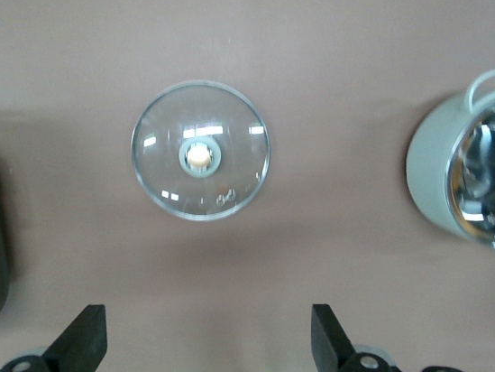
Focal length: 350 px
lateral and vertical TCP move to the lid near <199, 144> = Left by 43 mm / up by 85 mm
